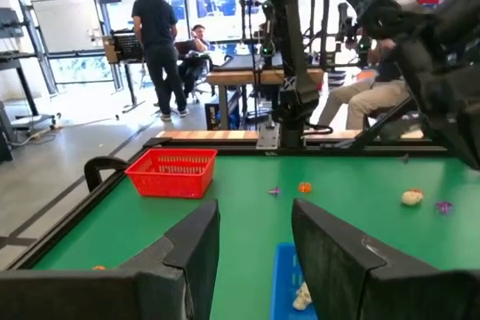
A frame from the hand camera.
The TCP must translate sideways to align with the blue tray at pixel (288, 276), by 58 mm to the right.
As far as I can tell, the blue tray is 329 mm from the camera.
Judging by the wrist camera, the tool tip reaches alignment with the blue tray by moving down.
